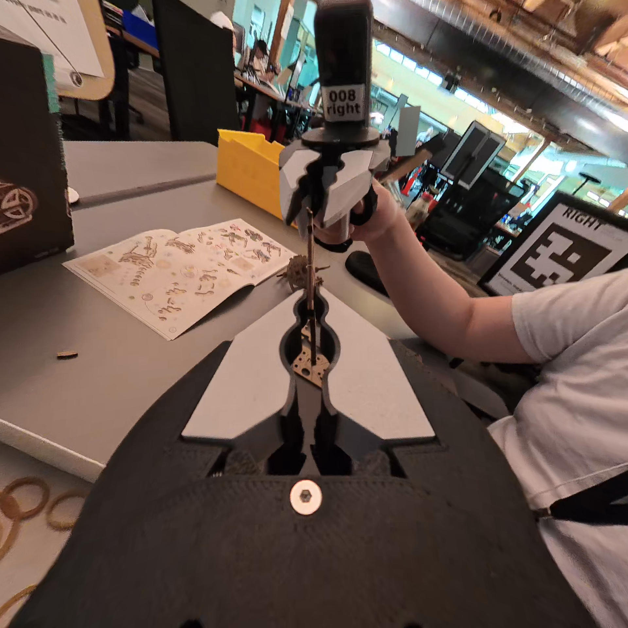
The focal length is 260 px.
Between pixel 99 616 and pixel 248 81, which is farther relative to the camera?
pixel 248 81

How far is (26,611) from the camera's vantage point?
1.62 inches

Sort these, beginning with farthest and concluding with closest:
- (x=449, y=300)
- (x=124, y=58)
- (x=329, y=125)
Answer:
1. (x=124, y=58)
2. (x=449, y=300)
3. (x=329, y=125)

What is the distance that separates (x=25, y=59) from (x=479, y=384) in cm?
83.9

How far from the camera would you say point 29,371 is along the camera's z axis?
0.190 meters

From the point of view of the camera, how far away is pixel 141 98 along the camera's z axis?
10.766 ft

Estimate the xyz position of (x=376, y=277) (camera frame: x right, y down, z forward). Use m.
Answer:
(0.128, -0.075, 0.535)

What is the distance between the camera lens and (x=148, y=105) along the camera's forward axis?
3.215 m

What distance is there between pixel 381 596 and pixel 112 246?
1.235 feet

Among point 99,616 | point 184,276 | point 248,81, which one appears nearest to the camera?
point 99,616

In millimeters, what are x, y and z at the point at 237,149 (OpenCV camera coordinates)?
(-155, -332, 534)

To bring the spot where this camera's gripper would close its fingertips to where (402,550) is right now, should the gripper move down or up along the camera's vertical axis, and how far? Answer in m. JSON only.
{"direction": "down", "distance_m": 0.053}

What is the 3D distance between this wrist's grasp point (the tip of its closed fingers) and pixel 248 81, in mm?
4179

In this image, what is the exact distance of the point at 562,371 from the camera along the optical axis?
0.337 meters

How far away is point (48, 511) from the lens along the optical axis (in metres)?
0.145

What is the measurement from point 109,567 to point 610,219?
3.093 ft

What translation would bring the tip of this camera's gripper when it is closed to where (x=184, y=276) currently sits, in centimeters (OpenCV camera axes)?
(-15.2, -3.0, 15.8)

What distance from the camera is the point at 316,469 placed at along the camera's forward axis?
0.738 feet

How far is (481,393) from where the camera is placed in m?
0.623

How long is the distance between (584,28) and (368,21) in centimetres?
686.5

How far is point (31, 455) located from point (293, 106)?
16.307ft

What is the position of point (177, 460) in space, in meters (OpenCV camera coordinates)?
(-0.031, 0.033, 0.060)

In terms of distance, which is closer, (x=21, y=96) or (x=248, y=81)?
(x=21, y=96)

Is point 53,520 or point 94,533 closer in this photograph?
point 94,533

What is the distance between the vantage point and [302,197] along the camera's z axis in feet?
0.659

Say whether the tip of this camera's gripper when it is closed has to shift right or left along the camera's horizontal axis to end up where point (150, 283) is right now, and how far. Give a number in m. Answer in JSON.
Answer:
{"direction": "left", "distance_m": 0.179}

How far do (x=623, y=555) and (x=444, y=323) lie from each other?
10.42 inches
